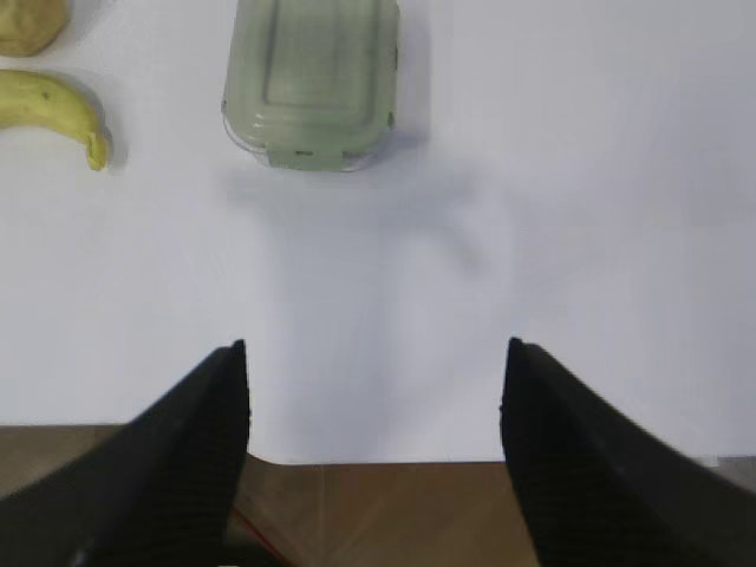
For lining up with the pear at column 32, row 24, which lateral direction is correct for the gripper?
Left.

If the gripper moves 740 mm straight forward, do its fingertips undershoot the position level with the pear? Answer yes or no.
No.

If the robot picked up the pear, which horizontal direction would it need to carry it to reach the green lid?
Right.

